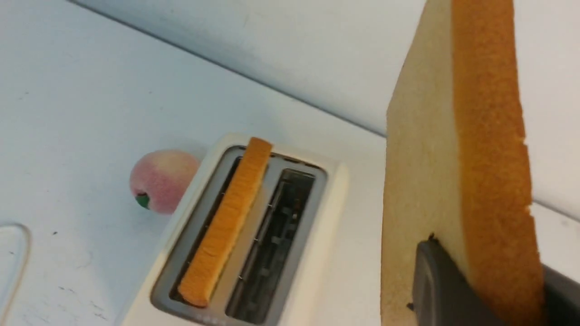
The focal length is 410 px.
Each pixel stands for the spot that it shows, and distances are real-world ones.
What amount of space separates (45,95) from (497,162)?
690mm

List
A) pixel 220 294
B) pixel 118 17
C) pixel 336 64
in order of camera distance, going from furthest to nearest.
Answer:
pixel 118 17, pixel 336 64, pixel 220 294

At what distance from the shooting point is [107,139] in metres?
0.57

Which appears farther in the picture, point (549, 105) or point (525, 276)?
point (549, 105)

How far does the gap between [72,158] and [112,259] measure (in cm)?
16.7

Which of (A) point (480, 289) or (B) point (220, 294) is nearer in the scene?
(A) point (480, 289)

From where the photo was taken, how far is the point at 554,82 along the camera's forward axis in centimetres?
41.3

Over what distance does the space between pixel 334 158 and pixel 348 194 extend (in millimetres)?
60

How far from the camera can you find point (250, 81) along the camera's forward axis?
2.101 feet

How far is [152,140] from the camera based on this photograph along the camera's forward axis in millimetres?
575

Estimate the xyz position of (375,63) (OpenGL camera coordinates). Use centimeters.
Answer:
(9.1, 12.6, -48.5)

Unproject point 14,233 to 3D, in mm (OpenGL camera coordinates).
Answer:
(-341, -75, -495)

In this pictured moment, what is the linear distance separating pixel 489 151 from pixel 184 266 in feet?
0.85

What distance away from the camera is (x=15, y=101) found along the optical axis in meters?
0.61

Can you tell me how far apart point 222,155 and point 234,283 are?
114 mm

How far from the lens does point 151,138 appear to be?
1.889ft

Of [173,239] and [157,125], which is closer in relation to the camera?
[173,239]

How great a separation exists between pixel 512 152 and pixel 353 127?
20.44 inches

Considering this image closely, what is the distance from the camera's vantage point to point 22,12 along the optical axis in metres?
0.73

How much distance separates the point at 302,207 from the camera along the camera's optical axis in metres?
0.33

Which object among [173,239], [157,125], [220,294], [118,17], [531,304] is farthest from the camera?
[118,17]

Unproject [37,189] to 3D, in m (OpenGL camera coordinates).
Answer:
(-0.334, -0.024, -0.528)

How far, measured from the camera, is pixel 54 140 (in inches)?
22.50
